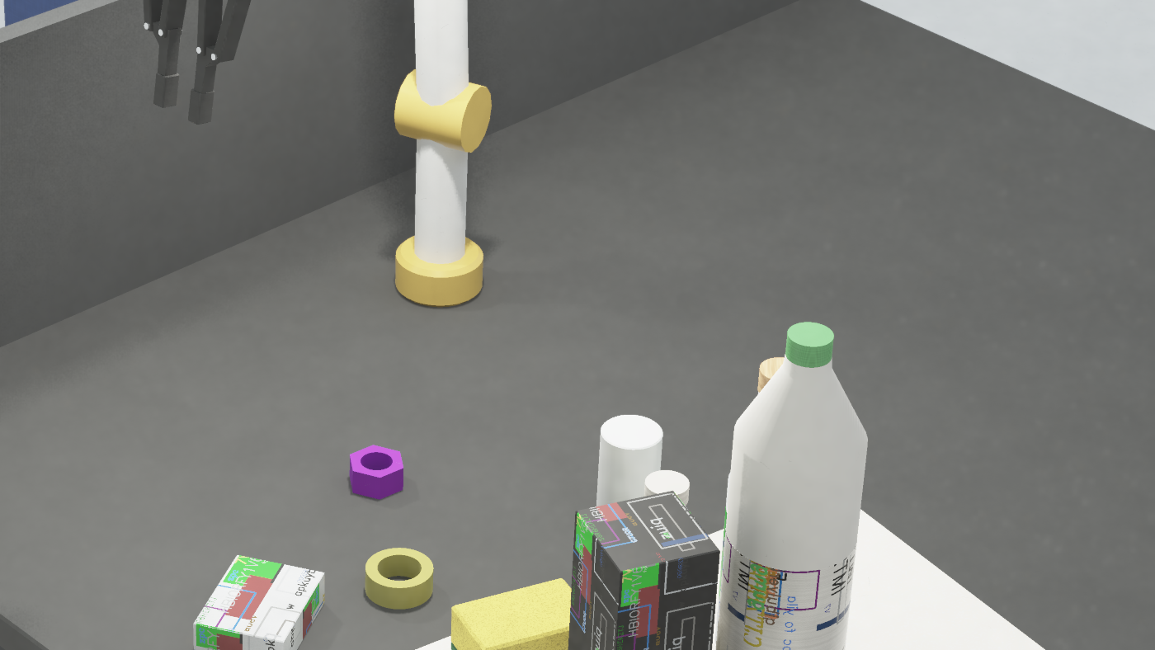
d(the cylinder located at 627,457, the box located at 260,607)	0.30 metres
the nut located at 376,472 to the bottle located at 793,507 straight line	0.45 metres
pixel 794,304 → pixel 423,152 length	0.34 metres
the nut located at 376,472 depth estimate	2.42 metres
